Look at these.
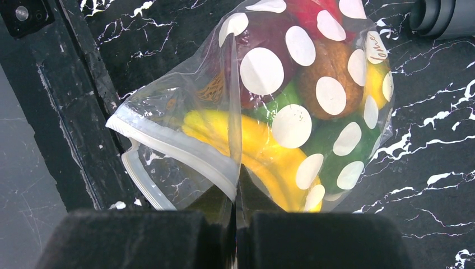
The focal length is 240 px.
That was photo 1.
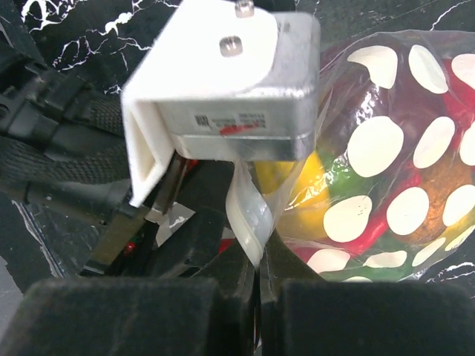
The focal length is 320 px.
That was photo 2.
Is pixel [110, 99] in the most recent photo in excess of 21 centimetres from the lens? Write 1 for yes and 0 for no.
0
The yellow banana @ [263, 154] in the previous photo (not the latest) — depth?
15.4 centimetres.
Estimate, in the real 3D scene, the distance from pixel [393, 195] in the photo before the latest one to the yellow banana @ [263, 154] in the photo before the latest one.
23.5 centimetres.
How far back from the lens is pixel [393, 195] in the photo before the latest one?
29.7 centimetres.
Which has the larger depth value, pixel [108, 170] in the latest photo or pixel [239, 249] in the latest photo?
Pixel [108, 170] in the latest photo.
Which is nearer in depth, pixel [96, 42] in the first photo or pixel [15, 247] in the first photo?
Pixel [96, 42] in the first photo.
